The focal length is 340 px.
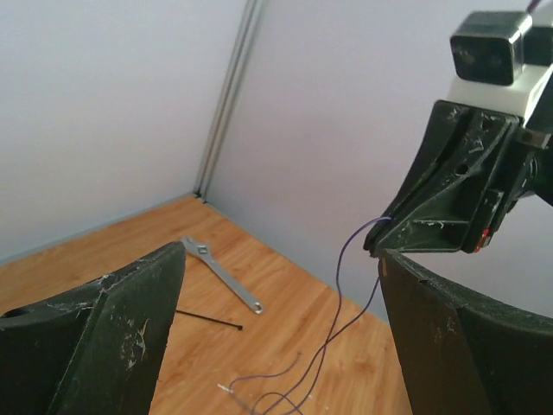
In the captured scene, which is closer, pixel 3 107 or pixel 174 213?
pixel 3 107

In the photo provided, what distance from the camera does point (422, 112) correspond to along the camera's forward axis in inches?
27.30

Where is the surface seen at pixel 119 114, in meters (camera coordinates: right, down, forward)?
(-0.305, -0.180, 0.630)

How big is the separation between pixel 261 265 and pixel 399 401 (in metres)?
0.388

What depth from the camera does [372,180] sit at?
30.76 inches

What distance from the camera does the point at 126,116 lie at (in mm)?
645

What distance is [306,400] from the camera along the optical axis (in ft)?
1.792

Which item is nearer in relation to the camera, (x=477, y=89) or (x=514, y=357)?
(x=514, y=357)

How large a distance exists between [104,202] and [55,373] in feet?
2.386

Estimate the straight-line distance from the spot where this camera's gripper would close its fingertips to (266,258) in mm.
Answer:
688

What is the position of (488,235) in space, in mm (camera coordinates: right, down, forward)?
(153, 18, 247)

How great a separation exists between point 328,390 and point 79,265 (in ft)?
1.627

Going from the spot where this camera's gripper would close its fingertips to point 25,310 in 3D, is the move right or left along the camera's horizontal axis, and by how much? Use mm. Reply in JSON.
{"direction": "left", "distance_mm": 57}

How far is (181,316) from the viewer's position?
598 millimetres

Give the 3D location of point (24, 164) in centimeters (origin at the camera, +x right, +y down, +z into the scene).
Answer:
(-40.4, -7.2, 52.4)

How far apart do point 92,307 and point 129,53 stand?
2.034 ft

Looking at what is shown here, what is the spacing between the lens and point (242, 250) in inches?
32.32

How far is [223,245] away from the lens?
0.810 metres

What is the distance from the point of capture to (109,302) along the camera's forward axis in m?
0.086

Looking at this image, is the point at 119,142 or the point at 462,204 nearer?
the point at 462,204

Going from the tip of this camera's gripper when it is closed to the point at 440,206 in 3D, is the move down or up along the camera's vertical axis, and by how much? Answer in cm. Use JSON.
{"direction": "up", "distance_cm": 2.1}

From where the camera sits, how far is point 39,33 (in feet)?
1.473

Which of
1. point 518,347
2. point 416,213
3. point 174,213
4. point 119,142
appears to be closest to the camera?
point 518,347

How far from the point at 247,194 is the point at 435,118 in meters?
0.736

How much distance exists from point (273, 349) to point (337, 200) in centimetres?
38.8

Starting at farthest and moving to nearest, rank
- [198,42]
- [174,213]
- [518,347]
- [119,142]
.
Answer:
[174,213]
[198,42]
[119,142]
[518,347]

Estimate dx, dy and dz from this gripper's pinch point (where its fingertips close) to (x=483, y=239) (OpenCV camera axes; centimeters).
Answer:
(14.8, 0.2, 9.5)
